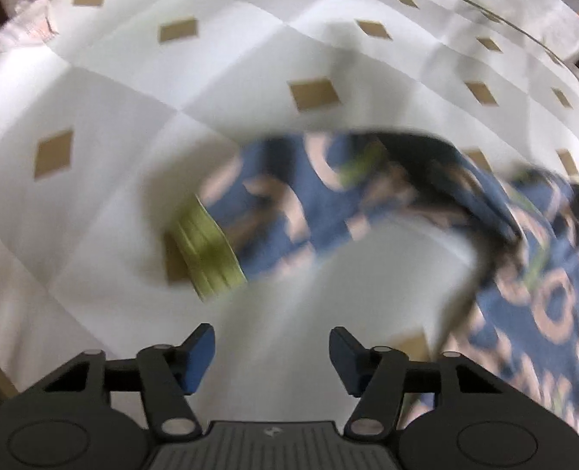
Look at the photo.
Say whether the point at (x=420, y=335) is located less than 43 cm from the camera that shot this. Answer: Yes
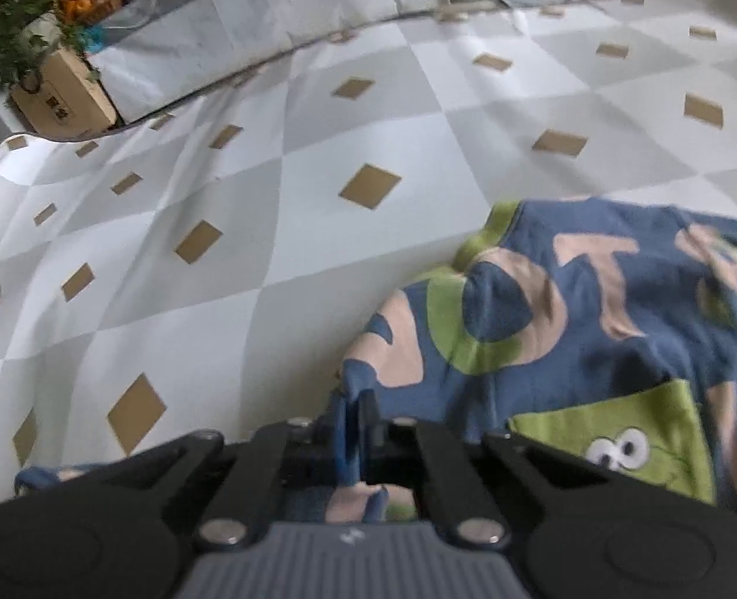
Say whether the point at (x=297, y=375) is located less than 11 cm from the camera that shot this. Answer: No
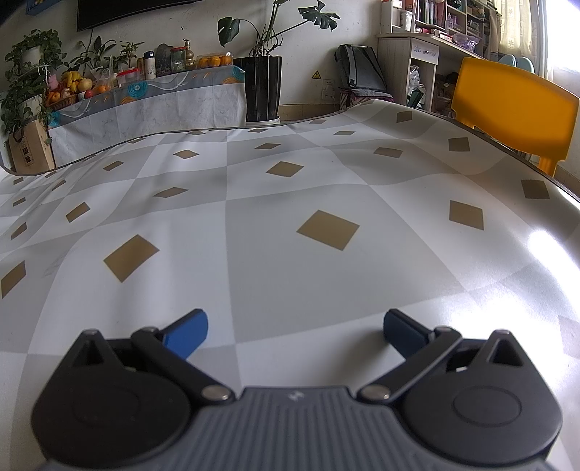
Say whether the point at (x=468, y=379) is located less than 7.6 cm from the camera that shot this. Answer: Yes
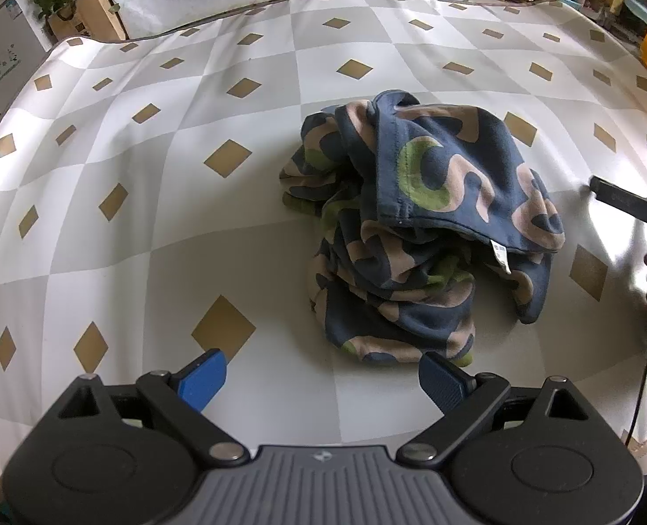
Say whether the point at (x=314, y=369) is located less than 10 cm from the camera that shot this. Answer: No
